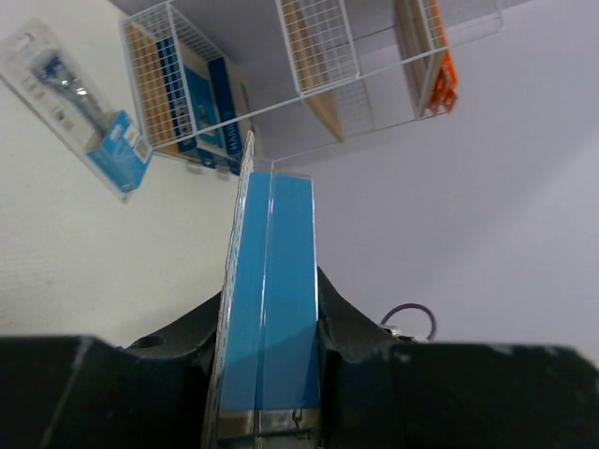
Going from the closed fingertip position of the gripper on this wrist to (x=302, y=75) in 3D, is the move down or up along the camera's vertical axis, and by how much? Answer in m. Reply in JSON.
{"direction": "up", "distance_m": 0.219}

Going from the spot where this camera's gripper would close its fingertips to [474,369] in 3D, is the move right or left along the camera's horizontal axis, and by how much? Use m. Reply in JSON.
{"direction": "right", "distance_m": 0.020}

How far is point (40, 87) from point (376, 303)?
2.475 feet

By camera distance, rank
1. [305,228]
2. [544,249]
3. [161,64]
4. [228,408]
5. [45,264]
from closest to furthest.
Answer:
[228,408], [305,228], [45,264], [161,64], [544,249]

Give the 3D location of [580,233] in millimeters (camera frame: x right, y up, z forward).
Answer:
(596, -10, 766)

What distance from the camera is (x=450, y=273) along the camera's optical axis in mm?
836

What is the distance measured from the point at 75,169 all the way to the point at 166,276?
0.182 m

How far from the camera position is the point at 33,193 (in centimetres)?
34.4

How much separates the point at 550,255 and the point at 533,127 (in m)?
0.278

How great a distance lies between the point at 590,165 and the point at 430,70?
0.517 metres

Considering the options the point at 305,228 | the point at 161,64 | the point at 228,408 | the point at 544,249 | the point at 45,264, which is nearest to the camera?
the point at 228,408

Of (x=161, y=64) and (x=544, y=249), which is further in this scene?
(x=544, y=249)

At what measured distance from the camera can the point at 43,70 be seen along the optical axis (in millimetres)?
377

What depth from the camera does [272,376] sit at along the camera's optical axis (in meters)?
0.082

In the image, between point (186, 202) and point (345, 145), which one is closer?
point (186, 202)

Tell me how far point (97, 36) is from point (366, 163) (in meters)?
0.591

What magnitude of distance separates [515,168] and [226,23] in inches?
25.84

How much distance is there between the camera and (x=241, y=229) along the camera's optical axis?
0.105 m

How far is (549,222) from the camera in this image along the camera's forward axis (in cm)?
78.0

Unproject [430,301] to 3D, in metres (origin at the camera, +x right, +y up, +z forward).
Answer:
(0.309, -0.169, 0.849)

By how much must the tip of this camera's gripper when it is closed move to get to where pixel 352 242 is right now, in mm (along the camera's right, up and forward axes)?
(137, -17, 742)

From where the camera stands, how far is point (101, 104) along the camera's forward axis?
0.452 meters

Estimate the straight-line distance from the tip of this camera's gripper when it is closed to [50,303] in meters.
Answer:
0.294

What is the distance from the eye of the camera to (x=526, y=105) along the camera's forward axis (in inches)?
30.88

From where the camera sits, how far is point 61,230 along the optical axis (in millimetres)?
364

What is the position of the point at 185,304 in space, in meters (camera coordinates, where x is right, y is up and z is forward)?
(-0.164, -0.111, 0.540)

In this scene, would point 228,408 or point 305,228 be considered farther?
point 305,228
